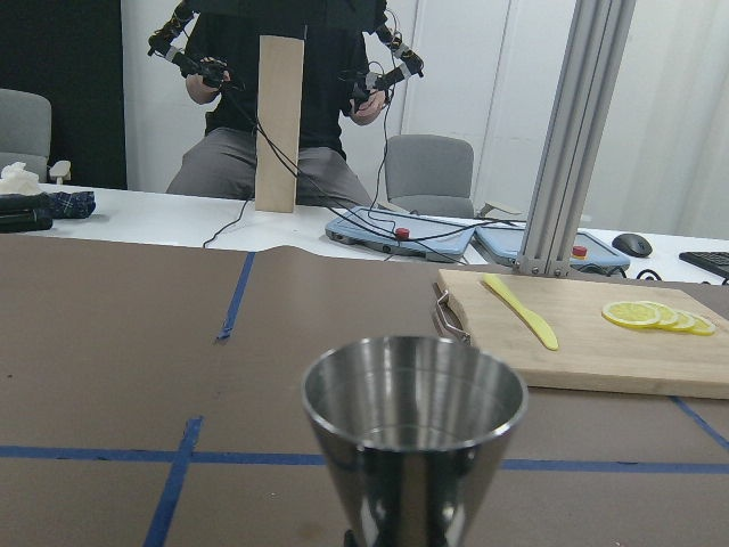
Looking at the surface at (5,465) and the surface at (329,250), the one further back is the surface at (329,250).
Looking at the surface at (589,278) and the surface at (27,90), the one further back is the surface at (27,90).
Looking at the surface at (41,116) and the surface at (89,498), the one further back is the surface at (41,116).
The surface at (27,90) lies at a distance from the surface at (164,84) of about 530 mm.
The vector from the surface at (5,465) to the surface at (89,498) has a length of 62 mm.
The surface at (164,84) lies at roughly 2297 mm from the camera.
